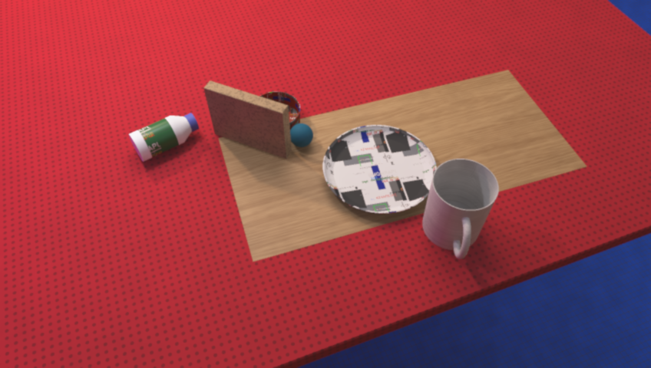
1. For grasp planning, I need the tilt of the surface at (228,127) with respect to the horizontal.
90°
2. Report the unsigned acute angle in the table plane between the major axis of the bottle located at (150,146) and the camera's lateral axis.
35°
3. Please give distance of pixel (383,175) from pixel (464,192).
13 centimetres
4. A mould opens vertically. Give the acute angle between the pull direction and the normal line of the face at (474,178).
89°
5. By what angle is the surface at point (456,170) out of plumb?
1°
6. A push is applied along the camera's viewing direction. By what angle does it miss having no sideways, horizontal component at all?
37°
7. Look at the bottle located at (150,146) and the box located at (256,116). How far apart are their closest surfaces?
2 centimetres
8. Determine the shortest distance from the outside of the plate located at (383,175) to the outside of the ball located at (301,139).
3 centimetres
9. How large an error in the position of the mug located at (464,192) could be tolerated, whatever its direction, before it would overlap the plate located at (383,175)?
1 centimetre
